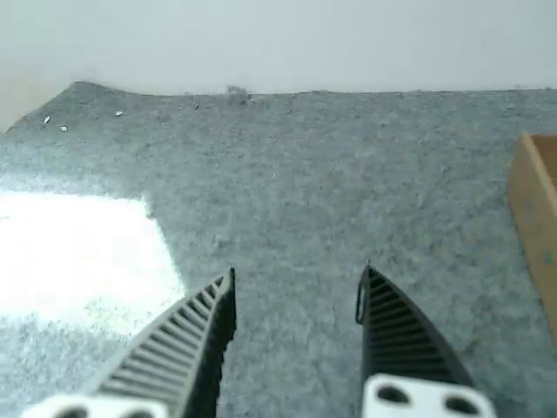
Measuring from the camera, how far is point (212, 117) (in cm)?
42.7

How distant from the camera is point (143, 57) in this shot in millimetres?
459

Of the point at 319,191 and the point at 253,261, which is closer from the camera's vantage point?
the point at 253,261

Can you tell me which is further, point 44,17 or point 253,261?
point 44,17

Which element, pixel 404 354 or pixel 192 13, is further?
pixel 192 13

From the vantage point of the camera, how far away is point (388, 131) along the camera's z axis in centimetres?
36.8

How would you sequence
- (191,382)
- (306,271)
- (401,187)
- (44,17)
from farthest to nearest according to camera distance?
(44,17) → (401,187) → (306,271) → (191,382)

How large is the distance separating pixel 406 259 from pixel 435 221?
0.140 ft

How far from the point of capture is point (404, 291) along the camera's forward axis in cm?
24.2

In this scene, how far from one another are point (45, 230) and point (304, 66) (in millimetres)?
298

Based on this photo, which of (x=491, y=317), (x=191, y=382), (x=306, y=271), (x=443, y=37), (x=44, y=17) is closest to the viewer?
(x=191, y=382)

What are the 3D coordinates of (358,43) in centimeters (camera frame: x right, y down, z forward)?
(8.1, -17.0, 40.1)

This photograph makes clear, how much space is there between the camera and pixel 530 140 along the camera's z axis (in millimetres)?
255

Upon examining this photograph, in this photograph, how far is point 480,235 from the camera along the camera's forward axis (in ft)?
0.874

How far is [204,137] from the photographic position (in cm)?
40.0

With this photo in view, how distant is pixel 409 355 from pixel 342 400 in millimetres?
130

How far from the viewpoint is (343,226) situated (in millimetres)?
287

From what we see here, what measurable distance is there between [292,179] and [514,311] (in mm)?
184

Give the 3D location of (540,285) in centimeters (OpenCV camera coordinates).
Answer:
(15.2, 4.3, 22.8)

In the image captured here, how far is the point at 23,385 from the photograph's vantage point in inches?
9.05

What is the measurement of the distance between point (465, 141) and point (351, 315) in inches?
8.02

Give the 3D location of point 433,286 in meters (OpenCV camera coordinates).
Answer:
(0.095, 0.047, 0.242)

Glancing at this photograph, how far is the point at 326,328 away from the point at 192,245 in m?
0.119
